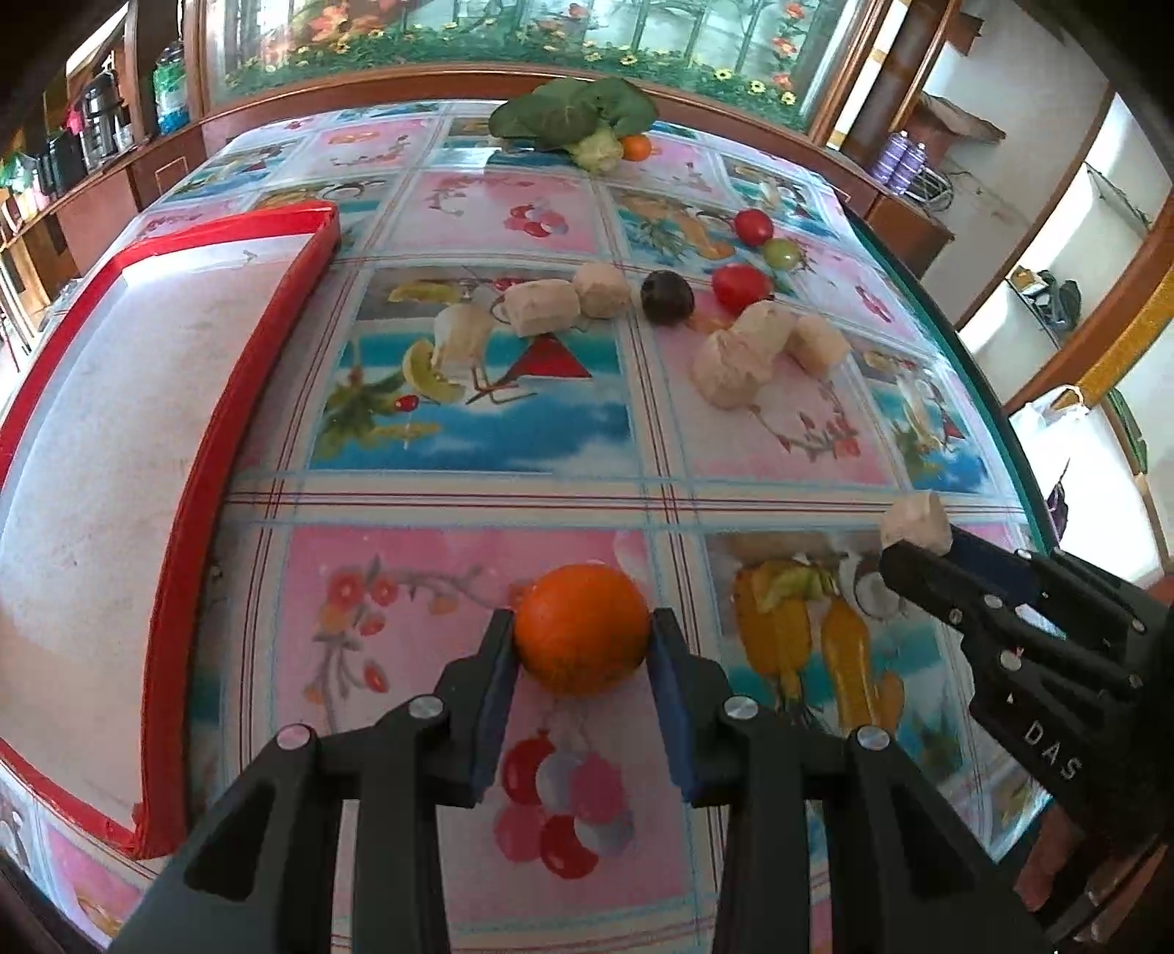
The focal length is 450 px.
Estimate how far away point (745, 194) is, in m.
0.355
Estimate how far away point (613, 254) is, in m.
0.235
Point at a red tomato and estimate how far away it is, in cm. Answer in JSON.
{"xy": [752, 223], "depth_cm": 26.9}
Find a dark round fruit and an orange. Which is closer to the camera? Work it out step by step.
Dark round fruit: pixel (666, 296), depth ≈ 19.4 cm
Orange: pixel (580, 624), depth ≈ 10.1 cm
Compare the depths: 10.1 < 19.4
Answer: orange
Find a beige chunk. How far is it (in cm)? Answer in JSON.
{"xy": [915, 518], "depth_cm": 12.6}
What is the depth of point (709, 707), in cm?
8.0
